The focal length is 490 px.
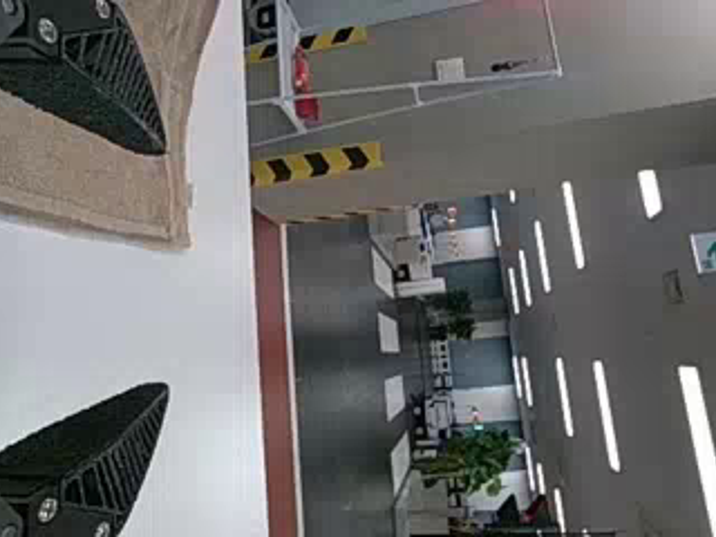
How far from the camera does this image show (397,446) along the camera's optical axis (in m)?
7.004

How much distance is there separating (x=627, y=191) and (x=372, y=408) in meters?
3.494

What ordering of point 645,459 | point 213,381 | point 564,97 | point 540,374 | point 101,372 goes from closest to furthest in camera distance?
point 101,372
point 213,381
point 564,97
point 645,459
point 540,374

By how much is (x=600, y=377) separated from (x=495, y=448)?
3.757 m

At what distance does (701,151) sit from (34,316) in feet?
9.795

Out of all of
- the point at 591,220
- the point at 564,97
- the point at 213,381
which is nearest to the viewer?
the point at 213,381

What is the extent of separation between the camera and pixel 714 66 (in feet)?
6.480

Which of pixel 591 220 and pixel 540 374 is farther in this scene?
pixel 540 374

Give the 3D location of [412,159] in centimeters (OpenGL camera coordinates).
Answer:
(25.7, 51.0, -228.1)

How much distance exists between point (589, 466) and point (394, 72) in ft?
22.552

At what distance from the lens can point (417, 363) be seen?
11.155m

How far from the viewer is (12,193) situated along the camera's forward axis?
281 mm

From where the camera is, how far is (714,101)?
198.0 cm

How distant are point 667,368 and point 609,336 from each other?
150.8 cm

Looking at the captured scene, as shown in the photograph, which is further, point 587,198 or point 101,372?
point 587,198

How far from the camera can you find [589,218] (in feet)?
18.834

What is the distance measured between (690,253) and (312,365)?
279.9 centimetres

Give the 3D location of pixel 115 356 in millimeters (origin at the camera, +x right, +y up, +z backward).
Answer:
(-183, -66, -363)

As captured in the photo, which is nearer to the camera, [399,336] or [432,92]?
[432,92]

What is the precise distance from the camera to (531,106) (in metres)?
2.105

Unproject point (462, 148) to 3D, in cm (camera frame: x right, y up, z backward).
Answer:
(47.2, 54.5, -220.7)

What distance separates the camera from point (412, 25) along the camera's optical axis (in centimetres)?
231.3

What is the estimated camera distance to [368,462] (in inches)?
198.39
